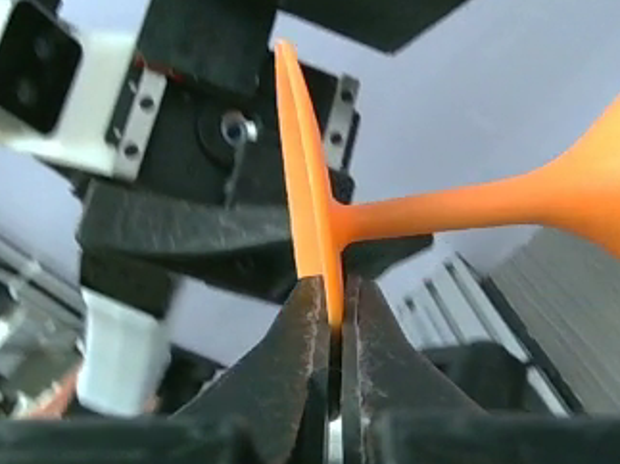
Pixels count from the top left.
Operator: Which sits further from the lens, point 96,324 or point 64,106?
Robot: point 96,324
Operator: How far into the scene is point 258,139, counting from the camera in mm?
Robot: ~298 millimetres
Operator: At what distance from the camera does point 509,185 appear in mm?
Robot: ~150 millimetres
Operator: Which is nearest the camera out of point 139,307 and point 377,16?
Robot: point 377,16
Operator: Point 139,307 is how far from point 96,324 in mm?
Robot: ~46 millimetres
